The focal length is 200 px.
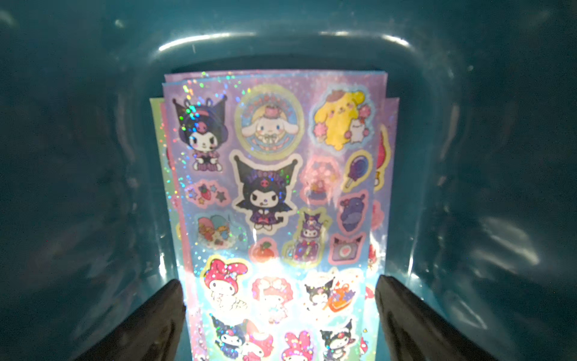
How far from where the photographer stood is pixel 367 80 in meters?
0.07

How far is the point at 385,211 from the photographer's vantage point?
0.09m

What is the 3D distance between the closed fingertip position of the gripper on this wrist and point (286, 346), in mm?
33

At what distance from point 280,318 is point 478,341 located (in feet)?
0.27

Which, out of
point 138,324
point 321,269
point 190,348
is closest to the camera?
point 138,324

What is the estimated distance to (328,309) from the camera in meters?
0.10

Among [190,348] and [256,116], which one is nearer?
[256,116]

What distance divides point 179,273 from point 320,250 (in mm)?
70

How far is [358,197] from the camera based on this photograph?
8.2 cm

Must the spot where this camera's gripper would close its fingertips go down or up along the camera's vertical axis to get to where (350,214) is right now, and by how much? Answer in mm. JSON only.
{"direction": "up", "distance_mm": 35}

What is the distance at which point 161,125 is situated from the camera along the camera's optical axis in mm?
85

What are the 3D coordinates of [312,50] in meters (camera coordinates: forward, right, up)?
(0.078, 0.012, 0.045)

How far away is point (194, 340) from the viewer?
0.11 meters

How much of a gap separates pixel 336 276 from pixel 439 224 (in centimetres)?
5.0

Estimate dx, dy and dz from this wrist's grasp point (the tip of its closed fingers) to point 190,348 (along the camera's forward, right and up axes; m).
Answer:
(0.020, -0.052, -0.042)

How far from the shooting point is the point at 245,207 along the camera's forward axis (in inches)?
3.21

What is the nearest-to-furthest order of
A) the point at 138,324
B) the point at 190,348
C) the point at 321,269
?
the point at 138,324 → the point at 321,269 → the point at 190,348

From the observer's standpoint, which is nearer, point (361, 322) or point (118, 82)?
point (118, 82)

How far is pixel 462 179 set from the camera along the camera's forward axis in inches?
3.15

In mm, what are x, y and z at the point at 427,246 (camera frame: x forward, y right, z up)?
(94, 68, -32)

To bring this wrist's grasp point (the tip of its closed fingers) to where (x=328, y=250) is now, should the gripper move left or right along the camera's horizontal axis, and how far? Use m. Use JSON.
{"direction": "right", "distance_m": 0.019}

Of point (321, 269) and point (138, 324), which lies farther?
point (321, 269)

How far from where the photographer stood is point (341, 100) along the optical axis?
74 millimetres

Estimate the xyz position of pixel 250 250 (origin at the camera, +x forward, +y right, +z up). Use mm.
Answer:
(87, -13, -31)

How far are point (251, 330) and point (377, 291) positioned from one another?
65 millimetres

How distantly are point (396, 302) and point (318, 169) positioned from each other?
6.2 cm

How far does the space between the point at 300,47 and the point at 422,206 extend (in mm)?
81
